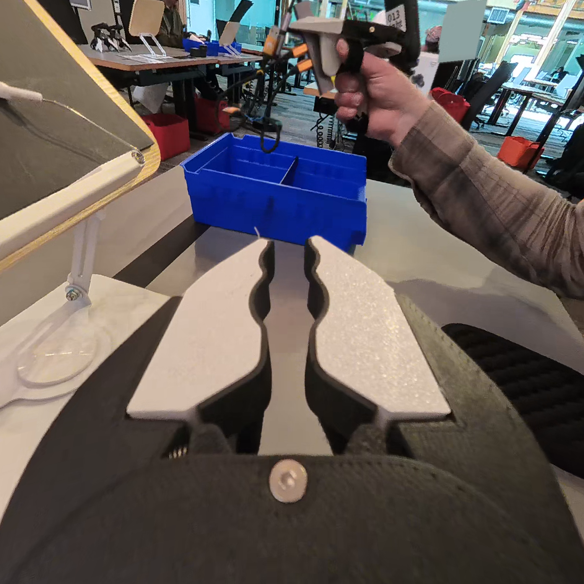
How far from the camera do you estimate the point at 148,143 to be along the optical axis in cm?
29.4

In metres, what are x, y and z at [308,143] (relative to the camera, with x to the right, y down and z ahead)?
(0.205, -1.758, 3.471)

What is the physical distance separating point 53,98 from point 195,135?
3.26 metres

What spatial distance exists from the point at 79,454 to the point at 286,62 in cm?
46.6

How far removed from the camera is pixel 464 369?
0.239 ft

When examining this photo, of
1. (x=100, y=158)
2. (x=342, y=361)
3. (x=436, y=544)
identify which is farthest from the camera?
(x=100, y=158)

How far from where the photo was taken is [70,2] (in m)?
2.38

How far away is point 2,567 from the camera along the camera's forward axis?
4.7 centimetres

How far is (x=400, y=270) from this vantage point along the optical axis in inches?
19.36

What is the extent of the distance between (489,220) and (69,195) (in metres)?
0.46

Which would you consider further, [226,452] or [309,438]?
[309,438]

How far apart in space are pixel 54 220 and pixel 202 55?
3117 mm

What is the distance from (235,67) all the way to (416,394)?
396.9 cm

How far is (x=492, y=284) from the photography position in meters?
0.50

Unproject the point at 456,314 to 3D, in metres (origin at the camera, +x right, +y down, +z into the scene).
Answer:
(0.229, 0.029, 0.430)

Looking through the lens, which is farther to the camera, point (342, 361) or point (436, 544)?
point (342, 361)

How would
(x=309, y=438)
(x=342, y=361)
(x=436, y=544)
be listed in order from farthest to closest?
(x=309, y=438) > (x=342, y=361) > (x=436, y=544)

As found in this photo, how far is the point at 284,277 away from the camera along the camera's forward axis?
0.44 meters

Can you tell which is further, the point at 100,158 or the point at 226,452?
the point at 100,158

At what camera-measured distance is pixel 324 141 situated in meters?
3.27

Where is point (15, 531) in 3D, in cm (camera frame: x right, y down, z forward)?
(-4.2, 3.6, 5.0)

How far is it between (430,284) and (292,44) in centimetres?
43.5

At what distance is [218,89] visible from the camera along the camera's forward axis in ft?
10.13
